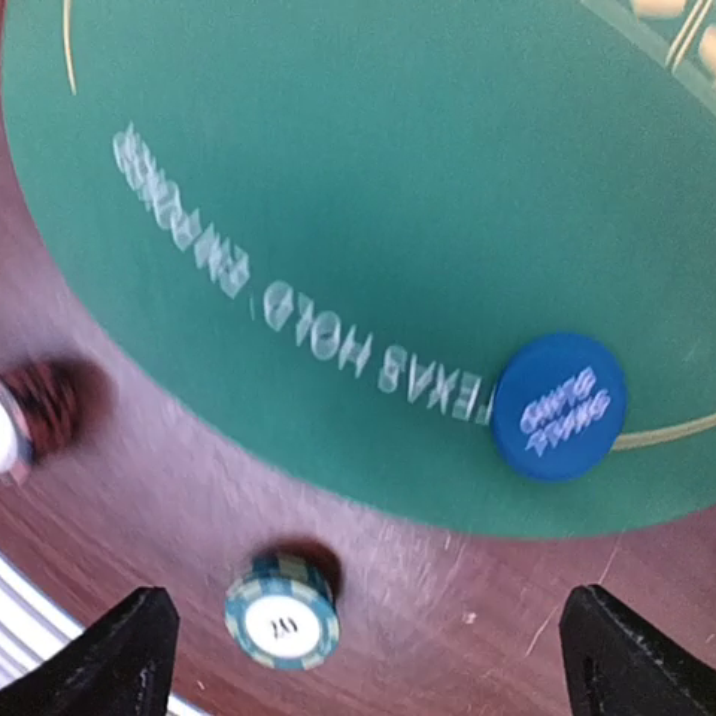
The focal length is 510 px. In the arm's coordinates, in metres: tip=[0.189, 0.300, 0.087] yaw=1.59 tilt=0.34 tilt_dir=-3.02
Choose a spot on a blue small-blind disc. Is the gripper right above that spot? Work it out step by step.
Blue small-blind disc: pixel (560, 399)
Spot straight below the gripper: (376, 500)
Gap right in the picture ~ 0.062 m
Gap up in the picture ~ 0.034 m
Picture right, in the arm's axes = (cos(yaw), sin(yaw)) = (cos(1.59), sin(1.59)) = (-0.019, 1.000)
Picture up, in the arm's axes = (-sin(yaw), cos(yaw)) = (-1.000, -0.019)
Move = gap right * picture right + gap up * picture up = 0.062 * (-0.019, 1.000) + 0.034 * (-1.000, -0.019) = (-0.035, 0.061) m
Goal = tip + move = (0.189, 0.300) + (-0.035, 0.061) = (0.154, 0.361) m
Distance to move = sqrt((-0.035)**2 + 0.061**2) = 0.070 m
Lined up (within 0.02 m)? 0.070 >= 0.02, so no
